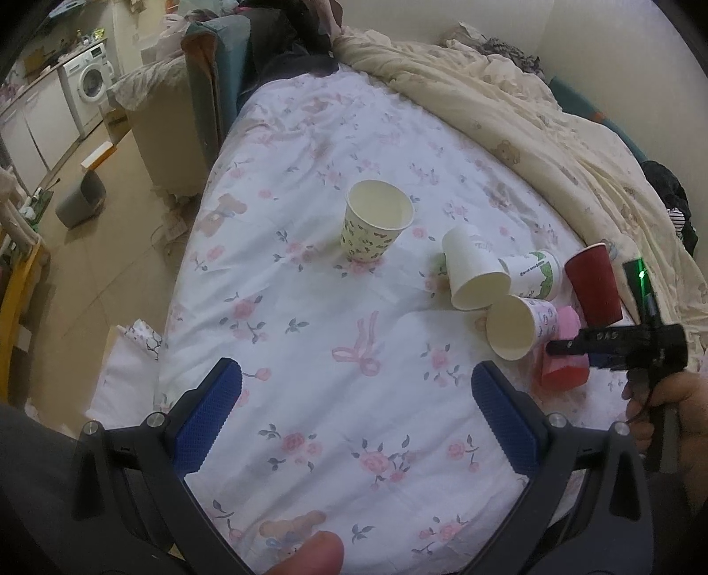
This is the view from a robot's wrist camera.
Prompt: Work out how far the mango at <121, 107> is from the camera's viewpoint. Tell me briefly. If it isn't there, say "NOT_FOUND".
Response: NOT_FOUND

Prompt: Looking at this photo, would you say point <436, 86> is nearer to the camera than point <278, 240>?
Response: no

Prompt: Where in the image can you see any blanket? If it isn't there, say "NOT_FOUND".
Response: <531, 119>

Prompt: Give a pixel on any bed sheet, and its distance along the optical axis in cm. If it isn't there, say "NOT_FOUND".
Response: <310, 309>, 25.9 cm

